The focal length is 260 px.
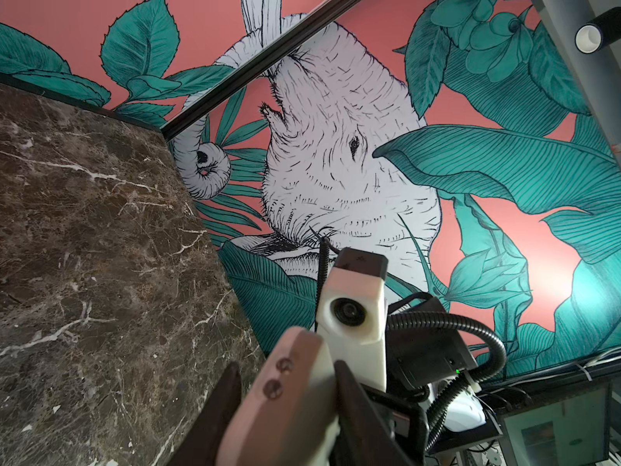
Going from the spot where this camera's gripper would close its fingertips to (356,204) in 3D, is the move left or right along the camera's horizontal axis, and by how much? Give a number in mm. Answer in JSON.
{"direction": "right", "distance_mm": 133}

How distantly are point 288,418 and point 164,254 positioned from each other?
57.1 centimetres

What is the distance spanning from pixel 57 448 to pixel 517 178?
938mm

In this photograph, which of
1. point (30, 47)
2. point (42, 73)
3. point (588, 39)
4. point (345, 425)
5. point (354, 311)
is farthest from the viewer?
point (588, 39)

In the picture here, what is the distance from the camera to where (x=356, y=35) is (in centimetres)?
68.7

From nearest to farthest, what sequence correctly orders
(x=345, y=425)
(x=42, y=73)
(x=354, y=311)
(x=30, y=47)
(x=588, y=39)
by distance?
(x=345, y=425) < (x=354, y=311) < (x=30, y=47) < (x=42, y=73) < (x=588, y=39)

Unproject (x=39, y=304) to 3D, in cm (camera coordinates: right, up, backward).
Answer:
(-35.1, -8.7, -30.6)

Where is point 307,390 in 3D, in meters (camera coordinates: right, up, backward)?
(-0.001, -0.040, -0.073)

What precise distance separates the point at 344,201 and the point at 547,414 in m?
0.67

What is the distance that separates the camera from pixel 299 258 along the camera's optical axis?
2.554 ft

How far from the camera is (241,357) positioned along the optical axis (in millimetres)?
655

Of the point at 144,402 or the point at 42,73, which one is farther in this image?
the point at 42,73

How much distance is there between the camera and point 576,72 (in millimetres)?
619

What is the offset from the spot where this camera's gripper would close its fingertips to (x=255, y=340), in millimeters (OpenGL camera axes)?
(-150, -237, -647)

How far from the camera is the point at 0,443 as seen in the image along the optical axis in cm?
23.8

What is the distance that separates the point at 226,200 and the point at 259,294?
0.29 m

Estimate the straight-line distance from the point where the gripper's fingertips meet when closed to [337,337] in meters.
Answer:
0.07

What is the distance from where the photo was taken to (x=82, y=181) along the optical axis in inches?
16.76

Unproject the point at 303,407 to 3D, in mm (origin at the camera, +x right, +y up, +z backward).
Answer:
(-2, -43, -70)

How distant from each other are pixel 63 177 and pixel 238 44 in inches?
19.19

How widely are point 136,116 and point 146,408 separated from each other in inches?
25.62

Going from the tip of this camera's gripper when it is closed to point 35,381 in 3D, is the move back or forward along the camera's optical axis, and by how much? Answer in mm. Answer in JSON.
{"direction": "forward", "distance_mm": 183}

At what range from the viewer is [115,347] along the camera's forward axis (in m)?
0.38

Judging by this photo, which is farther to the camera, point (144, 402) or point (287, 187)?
point (287, 187)

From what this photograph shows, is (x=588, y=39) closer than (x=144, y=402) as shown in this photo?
No

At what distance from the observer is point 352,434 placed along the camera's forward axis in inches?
2.54

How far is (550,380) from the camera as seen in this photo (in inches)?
27.93
